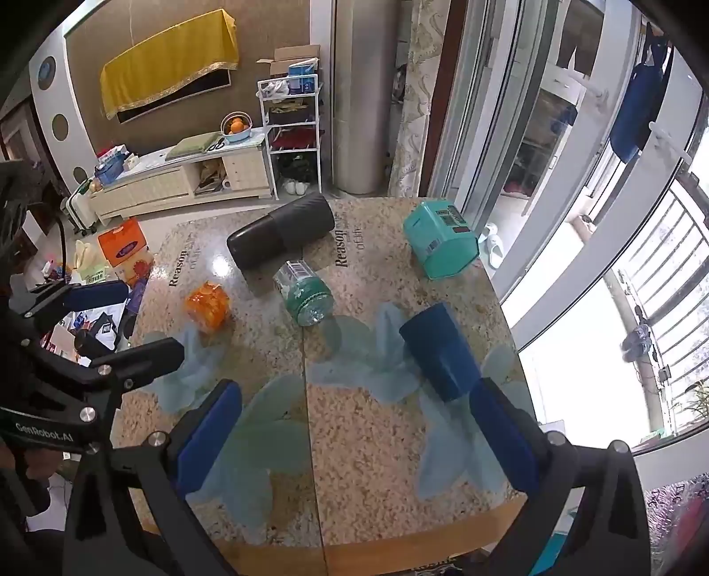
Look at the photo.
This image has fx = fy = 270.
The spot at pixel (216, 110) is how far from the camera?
Maybe 135.3 cm.
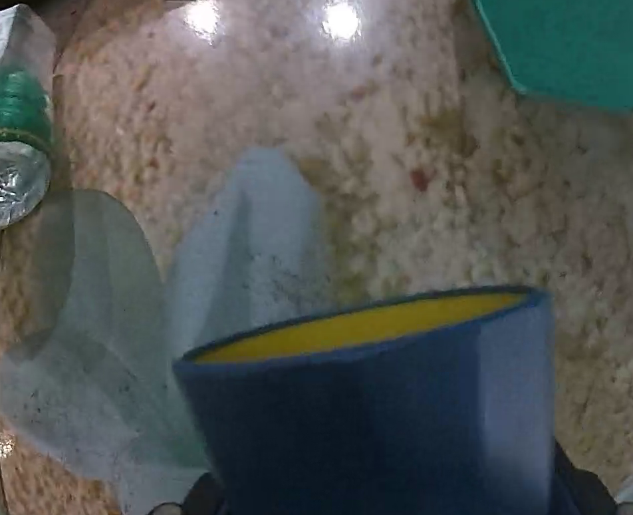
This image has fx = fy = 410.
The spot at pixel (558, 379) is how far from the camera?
Maybe 11.0 cm.
